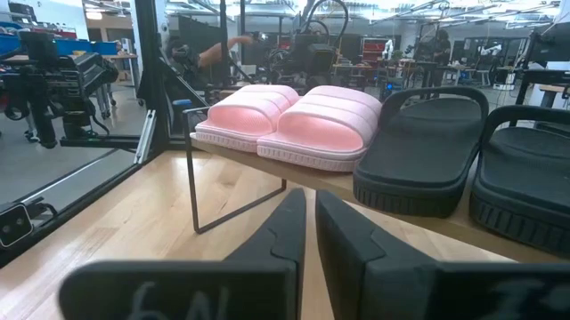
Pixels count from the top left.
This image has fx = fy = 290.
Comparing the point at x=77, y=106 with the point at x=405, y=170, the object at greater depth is the point at x=77, y=106.
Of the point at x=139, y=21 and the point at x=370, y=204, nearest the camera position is the point at x=370, y=204.
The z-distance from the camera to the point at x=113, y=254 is 36.9 centimeters.
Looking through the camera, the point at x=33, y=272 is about 33.5 centimeters away.
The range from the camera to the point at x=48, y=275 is 33.1 centimeters.
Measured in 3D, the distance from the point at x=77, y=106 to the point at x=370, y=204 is 83.3 centimeters.
